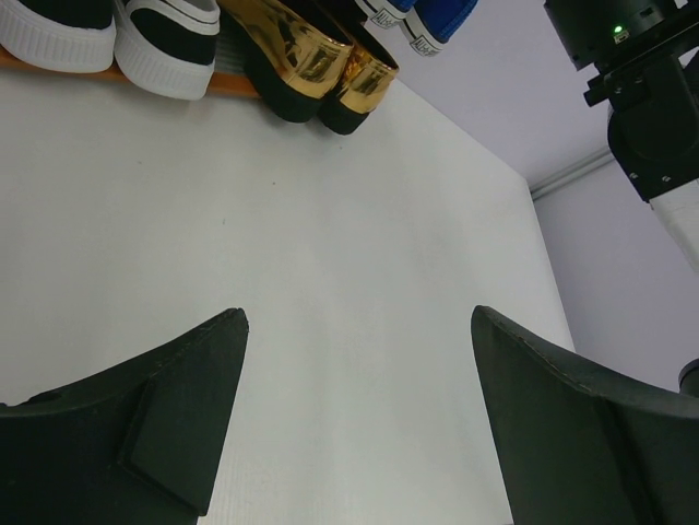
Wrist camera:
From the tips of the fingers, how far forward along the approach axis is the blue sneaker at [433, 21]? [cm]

39.0 cm.

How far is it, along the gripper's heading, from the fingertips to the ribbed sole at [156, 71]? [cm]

25.4 cm.

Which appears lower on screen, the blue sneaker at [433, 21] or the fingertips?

The fingertips.

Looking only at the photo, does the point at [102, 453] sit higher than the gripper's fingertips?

No.

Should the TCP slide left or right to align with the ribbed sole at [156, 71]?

Left.

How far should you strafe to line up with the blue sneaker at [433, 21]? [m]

0.075 m to the right.

